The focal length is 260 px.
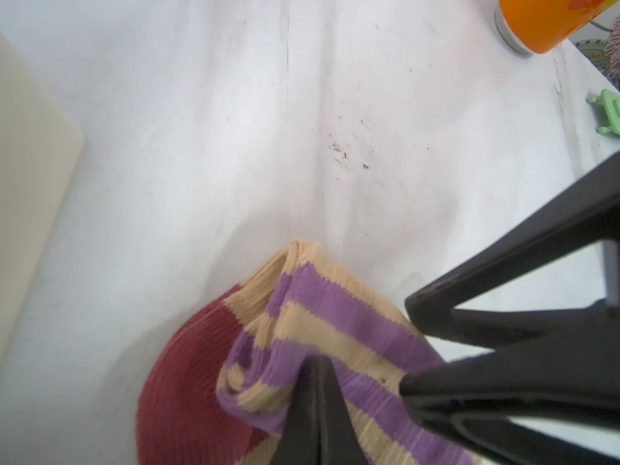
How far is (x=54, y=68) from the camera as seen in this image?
0.10 m

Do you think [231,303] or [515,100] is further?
[515,100]

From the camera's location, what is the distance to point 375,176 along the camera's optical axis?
0.471 feet

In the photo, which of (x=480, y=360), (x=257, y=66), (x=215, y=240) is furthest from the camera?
(x=257, y=66)

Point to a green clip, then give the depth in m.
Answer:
(618, 114), 0.233 m

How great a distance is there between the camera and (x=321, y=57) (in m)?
0.15

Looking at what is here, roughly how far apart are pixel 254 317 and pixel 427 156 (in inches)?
5.28

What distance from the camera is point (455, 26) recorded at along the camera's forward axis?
0.20 m

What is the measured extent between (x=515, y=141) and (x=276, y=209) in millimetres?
194

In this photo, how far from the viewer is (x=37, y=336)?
0.289ft

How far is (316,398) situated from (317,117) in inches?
4.72

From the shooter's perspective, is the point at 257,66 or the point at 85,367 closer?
the point at 85,367

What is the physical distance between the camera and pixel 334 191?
0.438 feet

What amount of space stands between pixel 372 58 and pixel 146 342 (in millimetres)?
182

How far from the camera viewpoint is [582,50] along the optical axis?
1.036ft

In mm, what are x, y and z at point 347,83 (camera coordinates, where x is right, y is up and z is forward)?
(22, 81, 150)

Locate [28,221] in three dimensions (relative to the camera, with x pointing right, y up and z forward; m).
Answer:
(-0.086, 0.003, 0.082)

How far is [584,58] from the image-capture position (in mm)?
257
